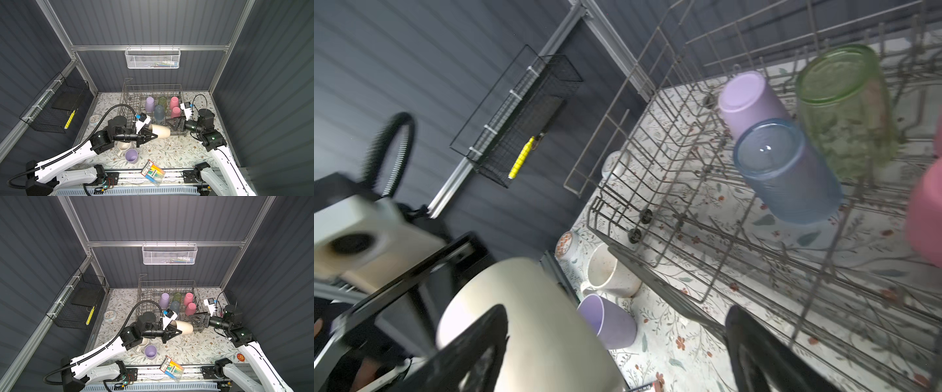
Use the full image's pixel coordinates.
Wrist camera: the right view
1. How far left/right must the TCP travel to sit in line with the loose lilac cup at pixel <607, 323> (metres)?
0.012 metres to the left, more or less.
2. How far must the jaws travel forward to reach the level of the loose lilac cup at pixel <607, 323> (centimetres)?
17.6 centimetres forward.
